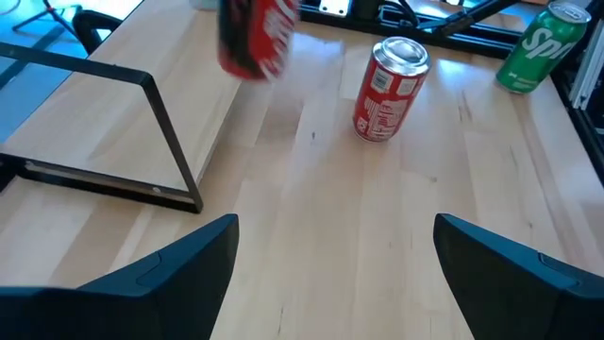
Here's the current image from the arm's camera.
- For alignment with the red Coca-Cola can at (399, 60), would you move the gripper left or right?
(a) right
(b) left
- (a)
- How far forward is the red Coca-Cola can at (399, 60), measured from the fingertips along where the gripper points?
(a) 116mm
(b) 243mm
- (b)
